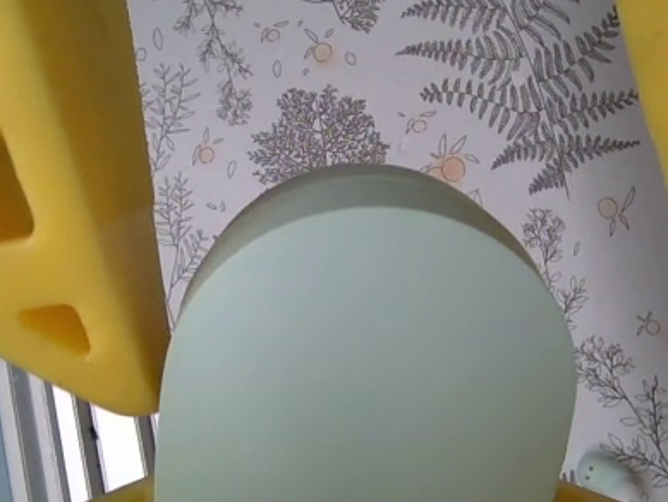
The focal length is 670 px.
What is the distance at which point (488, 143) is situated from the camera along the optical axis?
294mm

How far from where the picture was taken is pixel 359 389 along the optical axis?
0.060 m

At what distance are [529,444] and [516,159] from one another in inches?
9.59

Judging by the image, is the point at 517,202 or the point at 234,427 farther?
the point at 517,202

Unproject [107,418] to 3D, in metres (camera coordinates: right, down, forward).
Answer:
(-0.107, 0.079, 0.314)

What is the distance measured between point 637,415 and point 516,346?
0.246 metres

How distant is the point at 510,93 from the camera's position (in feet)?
0.966

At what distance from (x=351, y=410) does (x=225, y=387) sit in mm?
12

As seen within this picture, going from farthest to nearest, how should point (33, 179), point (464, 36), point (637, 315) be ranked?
point (464, 36), point (637, 315), point (33, 179)

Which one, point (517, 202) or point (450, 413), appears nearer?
point (450, 413)

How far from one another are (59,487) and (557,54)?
301 millimetres

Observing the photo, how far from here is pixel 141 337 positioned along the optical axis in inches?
2.47

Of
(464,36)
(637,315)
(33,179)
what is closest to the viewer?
(33,179)

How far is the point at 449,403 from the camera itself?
6.1 centimetres

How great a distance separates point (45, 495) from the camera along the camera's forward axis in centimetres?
31.5

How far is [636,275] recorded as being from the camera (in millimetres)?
279

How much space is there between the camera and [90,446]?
31.5 cm

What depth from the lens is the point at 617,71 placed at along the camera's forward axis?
0.287 meters

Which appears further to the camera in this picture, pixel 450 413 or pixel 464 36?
pixel 464 36

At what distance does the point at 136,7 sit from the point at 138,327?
309mm

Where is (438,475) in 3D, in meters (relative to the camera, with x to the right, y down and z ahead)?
(0.010, 0.021, 0.062)

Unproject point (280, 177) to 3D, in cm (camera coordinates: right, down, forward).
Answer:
(-2.5, -3.4, 31.0)
